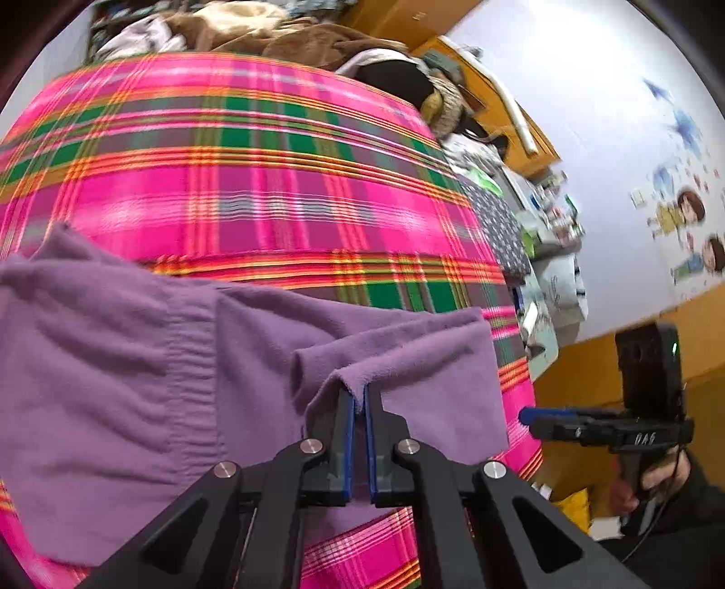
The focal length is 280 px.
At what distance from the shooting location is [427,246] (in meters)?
0.305

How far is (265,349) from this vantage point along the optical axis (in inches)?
6.47

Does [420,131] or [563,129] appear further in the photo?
[563,129]

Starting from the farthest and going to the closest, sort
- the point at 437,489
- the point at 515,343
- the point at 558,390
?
the point at 558,390, the point at 515,343, the point at 437,489

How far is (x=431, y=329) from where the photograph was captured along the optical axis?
0.221 m

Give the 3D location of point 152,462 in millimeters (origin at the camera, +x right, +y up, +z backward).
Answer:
(-111, -78, -102)

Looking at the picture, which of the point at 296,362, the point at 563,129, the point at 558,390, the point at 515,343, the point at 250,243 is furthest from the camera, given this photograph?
the point at 563,129

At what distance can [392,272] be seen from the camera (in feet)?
0.862

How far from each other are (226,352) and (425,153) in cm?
42.5

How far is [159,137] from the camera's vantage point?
0.176 metres

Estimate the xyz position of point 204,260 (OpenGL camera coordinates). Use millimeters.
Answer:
(-113, 41, -175)

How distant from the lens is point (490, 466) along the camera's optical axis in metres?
0.068

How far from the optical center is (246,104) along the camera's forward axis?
24.3cm

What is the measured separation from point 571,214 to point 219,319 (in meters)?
1.662

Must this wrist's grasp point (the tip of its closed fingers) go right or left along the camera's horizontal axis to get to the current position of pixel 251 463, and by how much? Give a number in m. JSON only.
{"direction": "left", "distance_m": 0.065}

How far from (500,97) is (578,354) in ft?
5.038

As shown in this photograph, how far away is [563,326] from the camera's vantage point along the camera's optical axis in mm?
1343

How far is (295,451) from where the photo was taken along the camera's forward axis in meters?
0.077

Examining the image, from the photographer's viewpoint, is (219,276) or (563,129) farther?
(563,129)

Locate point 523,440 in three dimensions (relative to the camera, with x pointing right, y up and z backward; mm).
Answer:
(218, -165, -300)

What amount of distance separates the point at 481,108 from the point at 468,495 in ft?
6.488

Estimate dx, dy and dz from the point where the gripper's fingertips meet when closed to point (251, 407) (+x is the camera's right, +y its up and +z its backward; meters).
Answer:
(-0.065, -0.020, -0.022)

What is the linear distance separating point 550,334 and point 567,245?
34.27 inches

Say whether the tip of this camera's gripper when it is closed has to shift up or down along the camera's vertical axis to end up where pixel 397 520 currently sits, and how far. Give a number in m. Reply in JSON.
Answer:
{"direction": "down", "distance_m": 0.135}

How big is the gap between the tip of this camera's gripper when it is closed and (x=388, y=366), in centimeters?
3.0

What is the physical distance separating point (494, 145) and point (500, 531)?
175.2cm

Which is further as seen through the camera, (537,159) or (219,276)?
(537,159)
